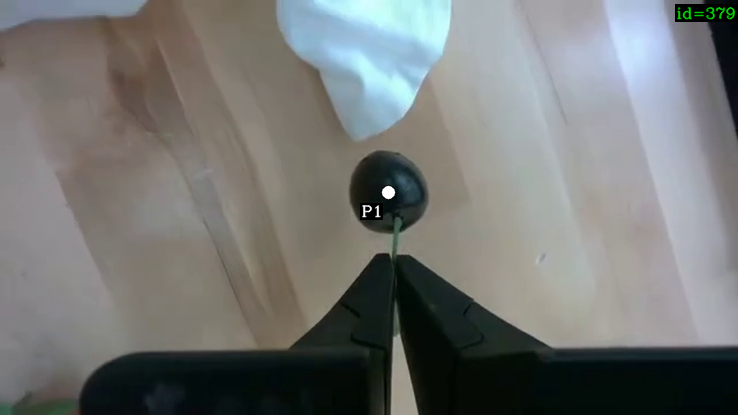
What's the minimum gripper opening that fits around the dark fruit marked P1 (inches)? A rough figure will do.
about 1 in
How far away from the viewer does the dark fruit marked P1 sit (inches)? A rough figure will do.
about 5 in
